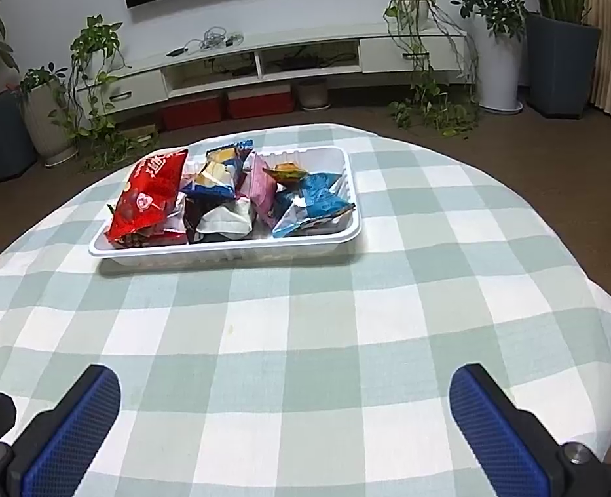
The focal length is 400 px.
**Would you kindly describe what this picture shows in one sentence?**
A white tray of colourful snack packets sits on a table covered with a green and white checked cloth, with a low white cabinet and potted plants in the background and two gripper fingers in the foreground.

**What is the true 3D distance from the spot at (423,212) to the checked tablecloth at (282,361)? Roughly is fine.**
229 millimetres

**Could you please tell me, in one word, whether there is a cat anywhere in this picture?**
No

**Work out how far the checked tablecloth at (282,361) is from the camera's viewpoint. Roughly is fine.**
289 millimetres

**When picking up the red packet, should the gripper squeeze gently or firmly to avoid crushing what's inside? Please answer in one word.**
Gently

